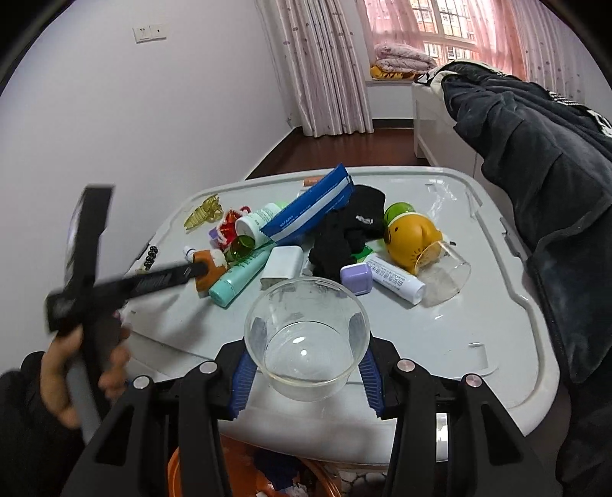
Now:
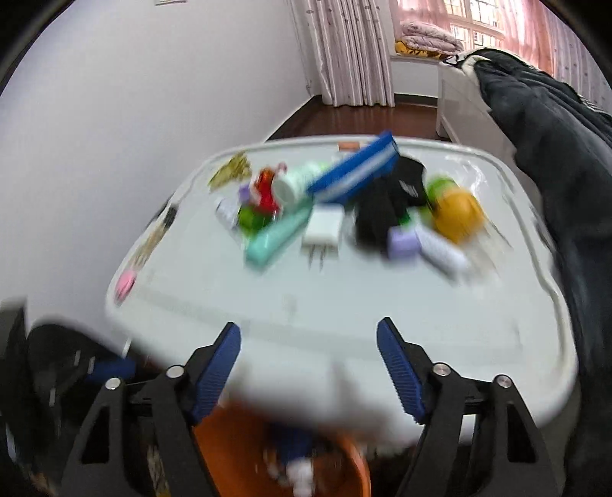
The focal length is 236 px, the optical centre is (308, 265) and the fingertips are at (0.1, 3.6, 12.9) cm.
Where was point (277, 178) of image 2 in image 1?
[239, 220]
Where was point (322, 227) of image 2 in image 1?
[279, 265]
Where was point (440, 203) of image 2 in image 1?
[391, 229]
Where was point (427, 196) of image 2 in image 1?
[385, 223]
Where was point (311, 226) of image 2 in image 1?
[268, 265]
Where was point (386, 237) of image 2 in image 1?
[340, 270]
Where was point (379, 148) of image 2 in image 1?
[331, 181]
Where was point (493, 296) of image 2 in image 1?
[457, 318]
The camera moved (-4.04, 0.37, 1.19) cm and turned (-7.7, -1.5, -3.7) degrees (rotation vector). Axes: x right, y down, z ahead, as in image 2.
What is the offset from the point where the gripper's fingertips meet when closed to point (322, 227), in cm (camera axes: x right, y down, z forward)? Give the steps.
In image 1: (279, 265)
Lens distortion: small
Without the rotation = (279, 265) rotated by (7.7, 1.5, 3.7) degrees = (286, 231)
Shift in x = 286 - 322 = -36 px
Pixels from centre = 286 - 308 = -22 px
Depth = (focal length * move right - pixels from centre * move ahead) / shift = (236 * (-4.04) - (-22) * 1.19) / (-36) = (-953.44 - (-26.18)) / (-36) = -927.26 / (-36) = 25.8 cm
Right of the camera = (x - centre x) * depth / focal length = (322 - 308) * 25.8 / 236 = 1.5 cm
Down from the camera = (y - centre y) * depth / focal length = (227 - 265) * 25.8 / 236 = -4.2 cm
From the fingertips = (right, down, depth) - fingertips = (1.5, -4.2, 25.8) - (0.1, 3.6, 12.9) = (1.4, -7.8, 12.9) cm
If I closed now, would that point be between the fingertips? no
